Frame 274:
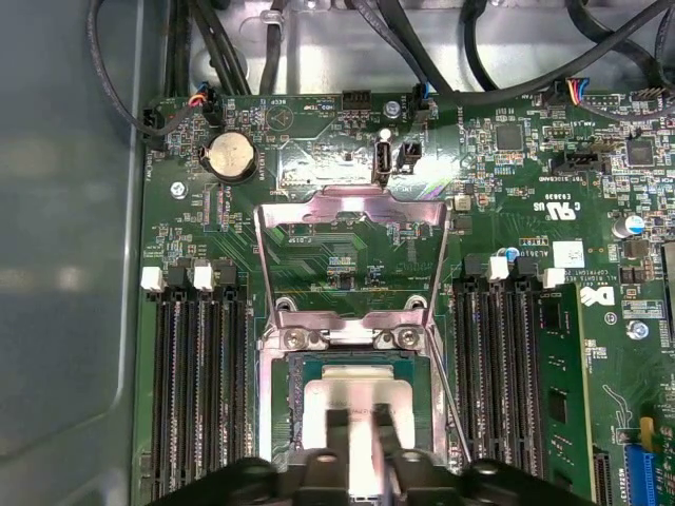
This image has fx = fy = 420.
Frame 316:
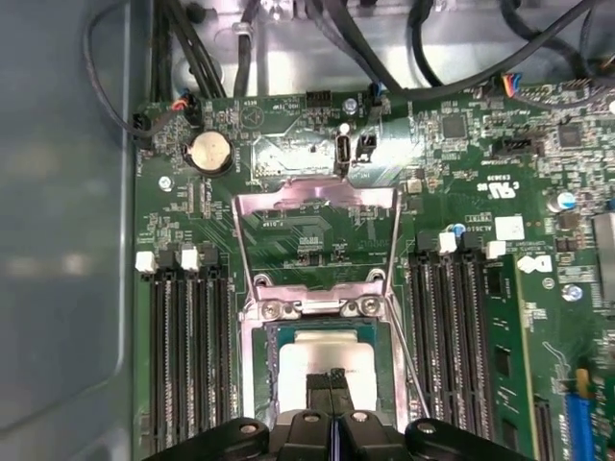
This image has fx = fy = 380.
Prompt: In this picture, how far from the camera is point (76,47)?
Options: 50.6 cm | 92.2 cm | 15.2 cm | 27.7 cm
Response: 15.2 cm

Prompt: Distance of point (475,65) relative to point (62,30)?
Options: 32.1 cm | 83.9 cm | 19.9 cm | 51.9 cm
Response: 19.9 cm

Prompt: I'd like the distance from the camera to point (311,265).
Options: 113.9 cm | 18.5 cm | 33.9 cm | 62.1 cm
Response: 18.5 cm

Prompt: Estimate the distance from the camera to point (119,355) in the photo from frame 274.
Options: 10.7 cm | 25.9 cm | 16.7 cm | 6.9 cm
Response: 16.7 cm

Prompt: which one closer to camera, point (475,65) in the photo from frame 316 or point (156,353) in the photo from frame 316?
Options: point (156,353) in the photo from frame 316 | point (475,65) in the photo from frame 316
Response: point (156,353) in the photo from frame 316

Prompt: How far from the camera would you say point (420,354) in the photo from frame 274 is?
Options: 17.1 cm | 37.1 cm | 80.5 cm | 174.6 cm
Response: 17.1 cm

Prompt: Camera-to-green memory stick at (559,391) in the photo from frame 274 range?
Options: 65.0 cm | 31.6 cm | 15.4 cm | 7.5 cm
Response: 15.4 cm

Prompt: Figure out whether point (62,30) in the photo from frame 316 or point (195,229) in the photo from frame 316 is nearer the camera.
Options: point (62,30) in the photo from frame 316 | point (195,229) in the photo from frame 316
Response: point (62,30) in the photo from frame 316

